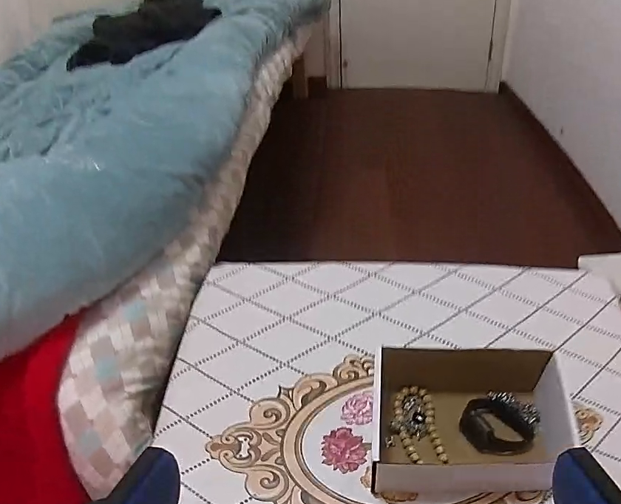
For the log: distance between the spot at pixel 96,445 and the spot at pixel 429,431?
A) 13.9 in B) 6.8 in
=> A
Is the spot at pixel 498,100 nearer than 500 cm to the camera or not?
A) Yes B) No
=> A
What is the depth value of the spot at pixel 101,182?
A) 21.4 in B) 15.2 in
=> A
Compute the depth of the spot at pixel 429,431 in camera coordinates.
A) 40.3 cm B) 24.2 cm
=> A
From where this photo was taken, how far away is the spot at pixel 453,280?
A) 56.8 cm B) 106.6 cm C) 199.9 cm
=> A
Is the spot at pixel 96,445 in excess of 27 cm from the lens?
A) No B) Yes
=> B
